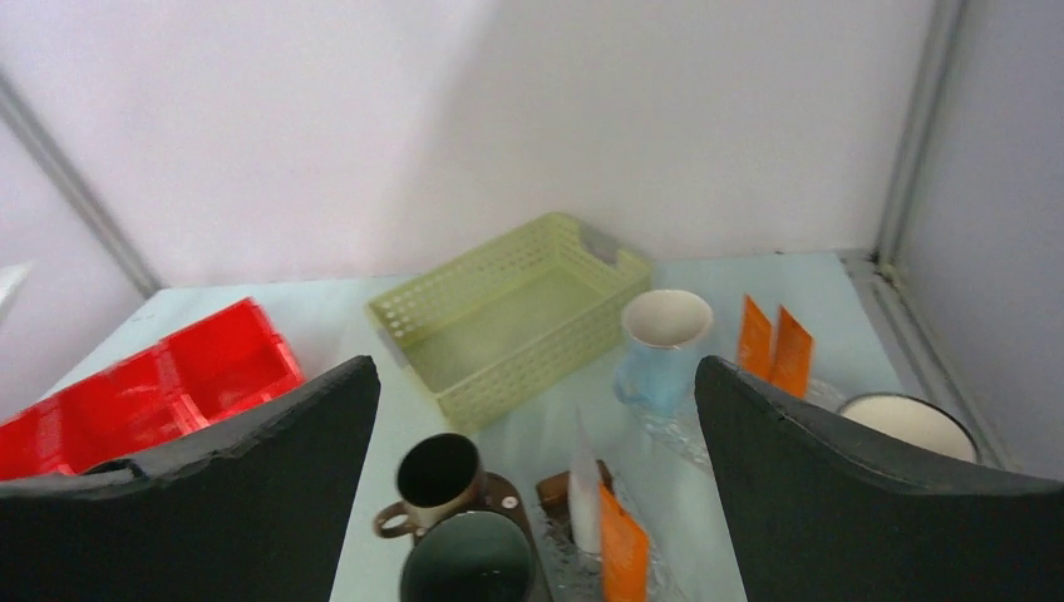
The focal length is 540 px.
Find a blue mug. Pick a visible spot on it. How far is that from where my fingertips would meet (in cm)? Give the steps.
Where the fingertips would meet: at (534, 365), depth ~ 14.9 cm
Blue mug: at (666, 319), depth ~ 52.8 cm
Forward = object depth - fingertip depth = 52.8 - 14.9 = 37.9 cm
Right of the fingertips ~ 12.8 cm
Down from the fingertips ~ -0.2 cm
Straight-line distance = sqrt(forward**2 + right**2 + down**2) = sqrt(37.9**2 + 12.8**2 + (-0.2)**2) = 40.0 cm
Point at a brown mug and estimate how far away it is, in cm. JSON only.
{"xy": [441, 477], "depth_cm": 44.5}
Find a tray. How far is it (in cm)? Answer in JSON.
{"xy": [493, 325], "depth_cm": 70.8}
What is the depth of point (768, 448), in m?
0.103
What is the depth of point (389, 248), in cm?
84.2
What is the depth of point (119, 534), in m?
0.058
